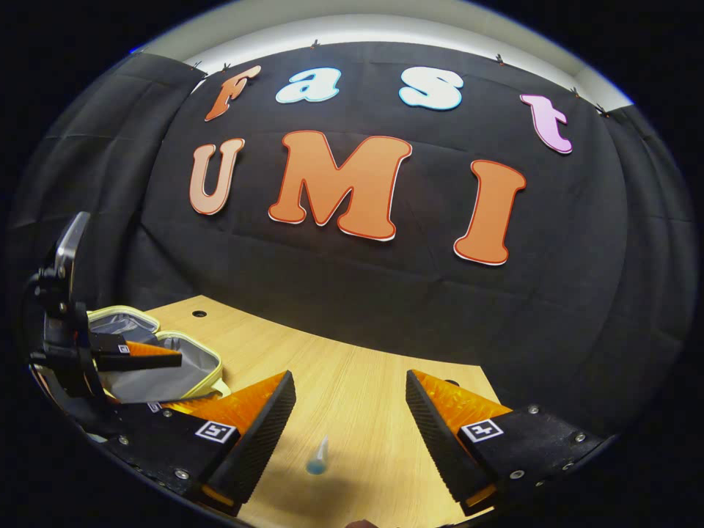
### Which object, the spot at pixel (425,169) or the spot at pixel (265,158), has more distance to the camera?
I think the spot at pixel (265,158).

### Which object, the spot at pixel (350,435) or the spot at pixel (449,294), has more distance to the camera?
I think the spot at pixel (449,294).

### Which object, the spot at pixel (490,369) or the spot at pixel (353,409), has more distance to the camera?
I think the spot at pixel (490,369).

### What's the spatial distance between the spot at pixel (490,369) and the spot at pixel (350,435)?
About 52.7 cm apart.

### If I drew a straight line from the spot at pixel (449,294) to the spot at pixel (265,158), how long would it be?
The distance is about 68.7 cm.

### How far is the spot at pixel (306,217) from where the picture was taken?
It's roughly 61.5 cm from the lens.

